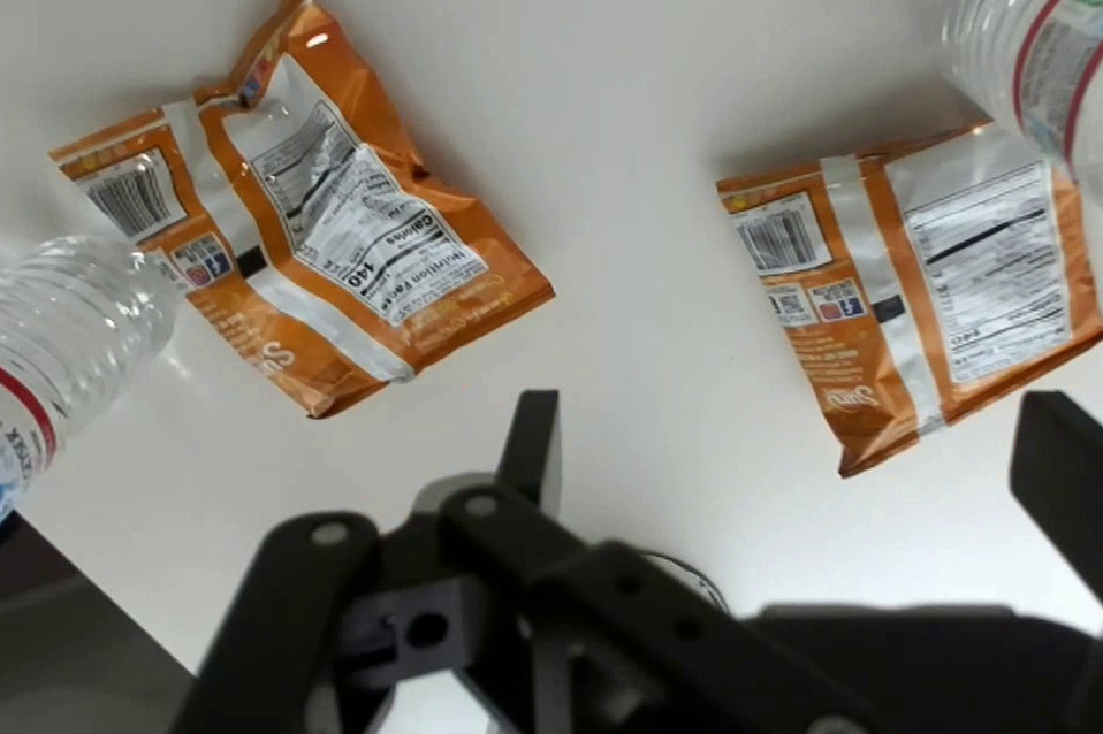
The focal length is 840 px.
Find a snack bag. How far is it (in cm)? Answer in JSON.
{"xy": [348, 266], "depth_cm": 34.4}
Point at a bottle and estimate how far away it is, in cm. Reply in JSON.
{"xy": [6, 375], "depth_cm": 29.1}
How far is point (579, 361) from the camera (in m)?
0.409
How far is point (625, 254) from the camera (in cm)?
37.8
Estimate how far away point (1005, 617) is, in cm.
9.6
